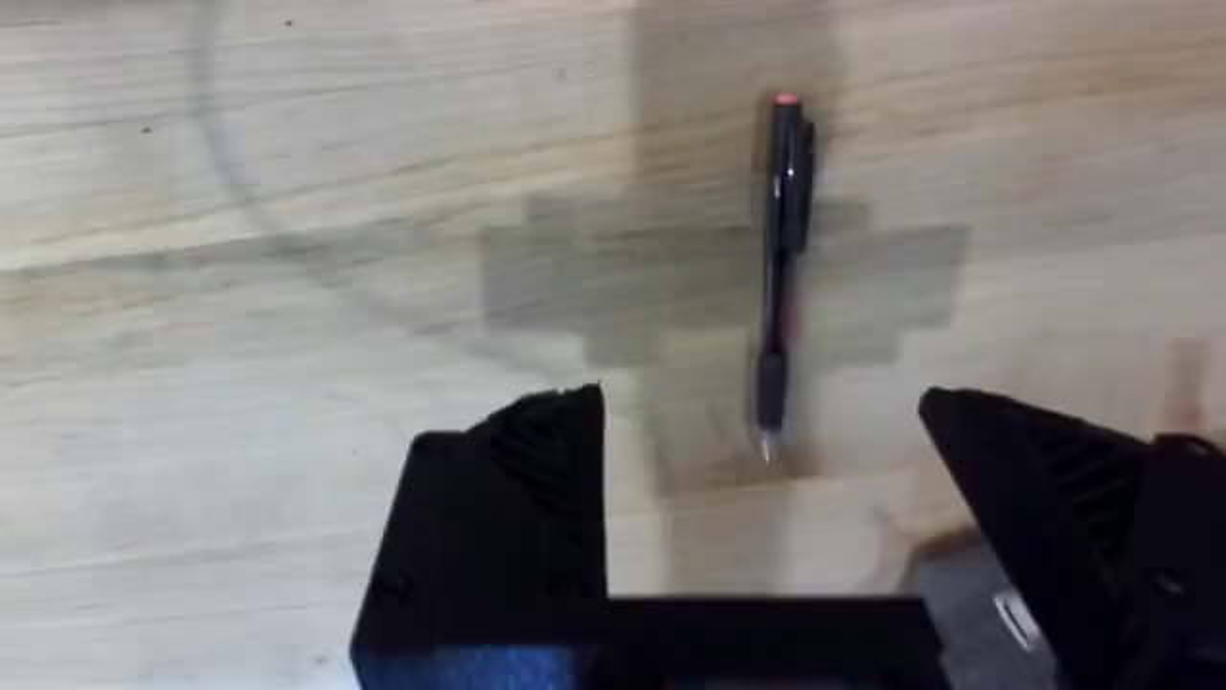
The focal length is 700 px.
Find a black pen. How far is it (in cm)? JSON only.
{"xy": [790, 181], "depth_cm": 24.7}
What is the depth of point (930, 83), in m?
0.243
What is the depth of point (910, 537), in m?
0.324
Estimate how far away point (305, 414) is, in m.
0.289
